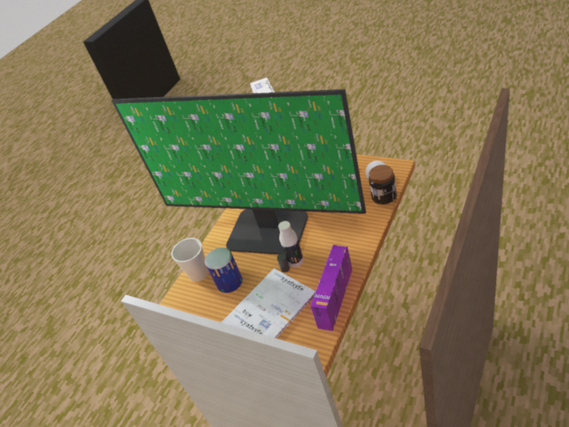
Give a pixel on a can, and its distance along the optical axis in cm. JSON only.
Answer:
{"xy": [223, 270], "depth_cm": 138.3}

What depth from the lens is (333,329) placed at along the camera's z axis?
50.78 inches

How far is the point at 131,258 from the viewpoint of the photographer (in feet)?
9.37

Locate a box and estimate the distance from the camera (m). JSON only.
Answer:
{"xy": [332, 288], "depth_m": 1.264}

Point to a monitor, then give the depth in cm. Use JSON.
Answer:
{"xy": [251, 157], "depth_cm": 137.6}

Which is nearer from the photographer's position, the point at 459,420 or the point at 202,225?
the point at 459,420

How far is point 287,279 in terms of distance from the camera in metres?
1.43

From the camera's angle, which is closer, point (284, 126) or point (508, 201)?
point (284, 126)

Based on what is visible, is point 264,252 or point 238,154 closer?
point 238,154

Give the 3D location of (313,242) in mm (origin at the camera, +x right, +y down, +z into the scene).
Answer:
(82, 81, 1512)

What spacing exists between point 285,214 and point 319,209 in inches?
7.13

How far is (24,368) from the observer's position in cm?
248.8

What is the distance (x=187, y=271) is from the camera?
146.8cm

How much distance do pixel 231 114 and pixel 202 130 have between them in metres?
0.11

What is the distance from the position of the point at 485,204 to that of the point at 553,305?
1.08 meters

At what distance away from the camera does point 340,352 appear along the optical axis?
7.140ft

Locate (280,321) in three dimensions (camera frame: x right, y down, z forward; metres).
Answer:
(-0.010, 0.268, 1.332)

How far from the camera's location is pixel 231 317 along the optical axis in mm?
1376

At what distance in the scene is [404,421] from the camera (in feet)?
6.30

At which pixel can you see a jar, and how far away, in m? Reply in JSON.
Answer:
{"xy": [382, 184], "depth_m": 1.499}

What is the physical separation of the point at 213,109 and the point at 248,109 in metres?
0.09
